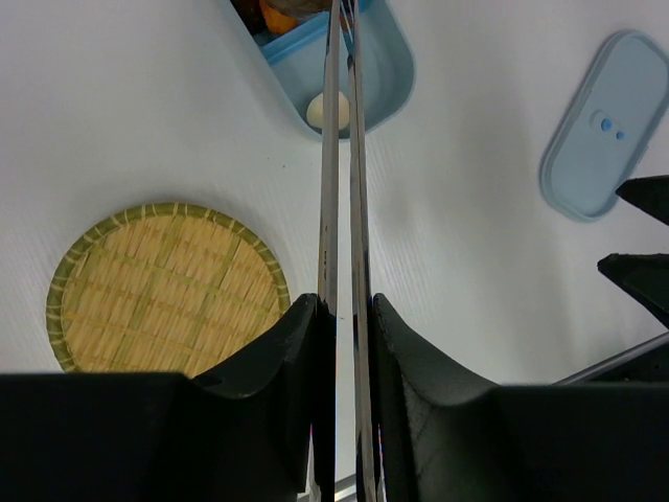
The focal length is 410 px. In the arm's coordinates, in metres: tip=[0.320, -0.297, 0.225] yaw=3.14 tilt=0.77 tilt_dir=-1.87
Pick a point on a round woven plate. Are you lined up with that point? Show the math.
Round woven plate: at (168, 287)
Spot straight below the gripper: (278, 242)
Error right in the picture ≈ -0.088 m
Error up in the picture ≈ -0.032 m
Picture right, in the arm's axes = (cos(yaw), sin(yaw)) = (cos(3.14), sin(3.14)) = (-1.000, 0.002)
Picture up, in the arm's axes = (-sin(yaw), cos(yaw)) = (-0.002, -1.000)
Move = error right · picture right + error up · picture up = -0.088 · (-1.000, 0.002) + (-0.032) · (-0.002, -1.000) = (0.088, 0.032) m
Target = tip + move = (0.320, -0.297) + (0.088, 0.032) = (0.408, -0.265) m
Distance to move = √(0.088² + 0.032²) = 0.094 m
Lined up (within 0.02 m)? 0.094 ≥ 0.02, so no
